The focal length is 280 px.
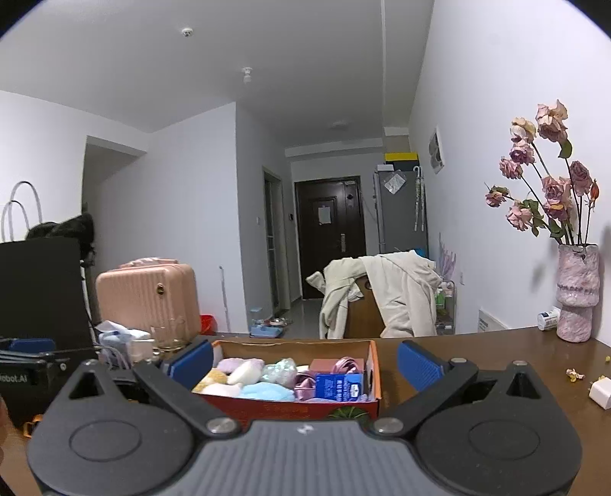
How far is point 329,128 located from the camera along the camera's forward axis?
3869 mm

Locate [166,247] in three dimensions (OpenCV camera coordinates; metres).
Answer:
(-1.698, -0.348, 3.127)

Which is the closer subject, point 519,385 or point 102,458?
point 102,458

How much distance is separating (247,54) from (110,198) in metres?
2.81

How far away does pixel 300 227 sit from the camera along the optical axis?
507.7 centimetres

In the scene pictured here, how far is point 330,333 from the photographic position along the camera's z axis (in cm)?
126.6

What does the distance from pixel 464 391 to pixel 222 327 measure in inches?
127.36

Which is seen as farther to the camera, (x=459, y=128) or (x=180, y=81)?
(x=180, y=81)

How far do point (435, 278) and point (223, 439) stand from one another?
1215mm

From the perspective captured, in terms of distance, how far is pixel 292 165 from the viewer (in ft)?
16.17

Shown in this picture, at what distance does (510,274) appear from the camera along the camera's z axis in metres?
1.02

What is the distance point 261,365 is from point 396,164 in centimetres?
305.9

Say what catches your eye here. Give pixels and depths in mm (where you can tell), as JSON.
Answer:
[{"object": "orange cardboard box", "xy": [376, 366], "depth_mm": 413}, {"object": "blue packet", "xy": [339, 385], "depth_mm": 412}, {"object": "white charger", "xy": [602, 393]}]

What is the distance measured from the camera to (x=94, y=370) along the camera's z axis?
0.07m

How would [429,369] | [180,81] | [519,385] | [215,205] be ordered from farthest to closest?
[215,205] > [180,81] > [429,369] > [519,385]

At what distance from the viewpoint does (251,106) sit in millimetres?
2937

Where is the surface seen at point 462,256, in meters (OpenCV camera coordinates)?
(1.079, -0.137, 1.762)

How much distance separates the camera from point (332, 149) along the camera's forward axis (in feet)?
14.71
